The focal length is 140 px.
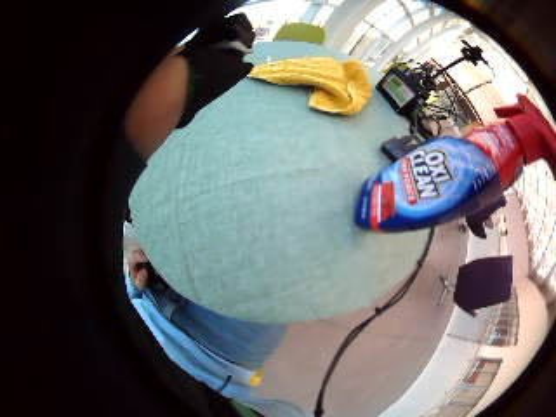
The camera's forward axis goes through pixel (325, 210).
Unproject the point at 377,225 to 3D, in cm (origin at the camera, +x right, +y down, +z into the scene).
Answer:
(5.4, 1.5, 14.2)

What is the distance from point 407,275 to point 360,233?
0.11 m

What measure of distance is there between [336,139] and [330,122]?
0.04 m

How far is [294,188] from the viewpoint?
0.549 feet

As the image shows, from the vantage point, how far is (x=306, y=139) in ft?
0.62

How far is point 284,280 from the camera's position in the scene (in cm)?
14.1

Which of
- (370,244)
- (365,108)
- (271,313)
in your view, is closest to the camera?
(271,313)

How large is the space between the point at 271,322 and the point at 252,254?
8.4 centimetres

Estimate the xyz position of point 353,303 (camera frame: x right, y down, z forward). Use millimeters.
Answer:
(36, 120, 156)

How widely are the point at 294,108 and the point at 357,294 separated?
294 millimetres

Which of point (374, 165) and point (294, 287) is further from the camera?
point (374, 165)

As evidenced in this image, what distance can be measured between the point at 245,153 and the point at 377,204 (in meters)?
0.17

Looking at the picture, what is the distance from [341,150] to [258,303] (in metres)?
0.23

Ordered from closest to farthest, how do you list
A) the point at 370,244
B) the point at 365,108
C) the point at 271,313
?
the point at 271,313
the point at 370,244
the point at 365,108

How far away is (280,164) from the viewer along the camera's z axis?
0.17 meters

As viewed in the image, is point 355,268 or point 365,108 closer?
point 355,268

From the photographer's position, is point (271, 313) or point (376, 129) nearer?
point (271, 313)

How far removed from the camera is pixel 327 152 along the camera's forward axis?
0.20 m

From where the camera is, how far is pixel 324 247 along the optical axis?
0.536 feet

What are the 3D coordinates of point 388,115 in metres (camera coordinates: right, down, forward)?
(0.152, -0.231, 0.275)

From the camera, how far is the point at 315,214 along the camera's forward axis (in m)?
0.17

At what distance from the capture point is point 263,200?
0.498ft

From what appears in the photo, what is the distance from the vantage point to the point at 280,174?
0.540ft
